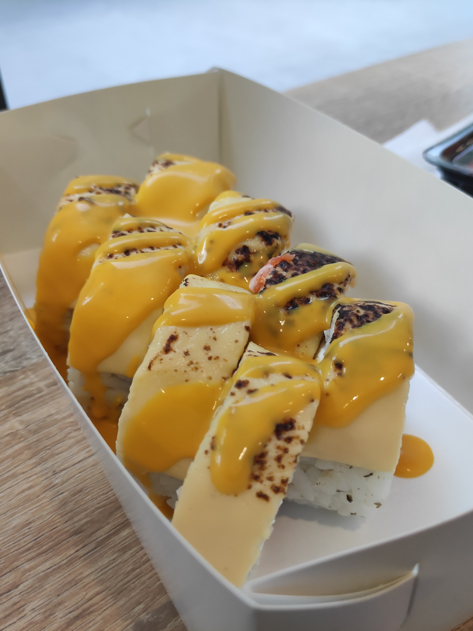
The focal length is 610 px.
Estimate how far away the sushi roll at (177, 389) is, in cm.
16.3
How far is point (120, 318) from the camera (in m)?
0.17
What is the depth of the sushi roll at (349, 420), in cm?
16.1
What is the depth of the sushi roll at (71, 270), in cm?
20.1
